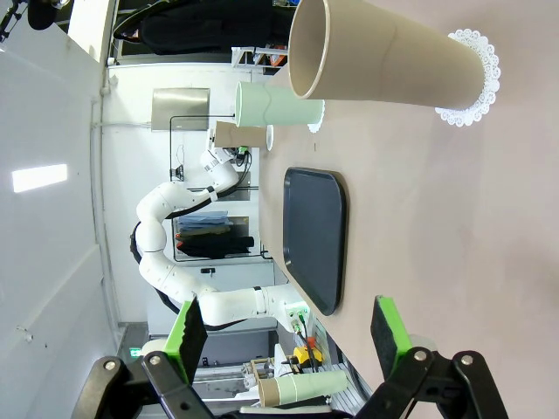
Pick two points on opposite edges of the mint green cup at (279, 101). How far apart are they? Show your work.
True span ≈ 7.2 cm
Opposite edges: (279, 86), (279, 124)
Apparent span = 124 - 86 = 38 px
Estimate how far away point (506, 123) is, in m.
0.20
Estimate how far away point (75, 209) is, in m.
3.01
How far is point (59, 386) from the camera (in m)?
2.17
